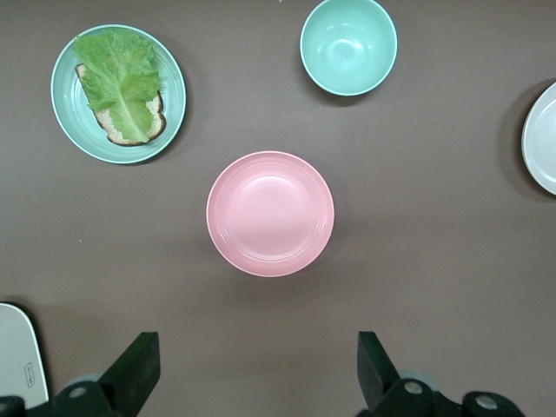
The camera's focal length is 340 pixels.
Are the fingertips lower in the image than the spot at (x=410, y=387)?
No.
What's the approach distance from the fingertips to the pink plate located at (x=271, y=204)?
The pink plate located at (x=271, y=204): 383 millimeters.
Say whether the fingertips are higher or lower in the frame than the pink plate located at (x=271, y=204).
The fingertips are lower in the frame.
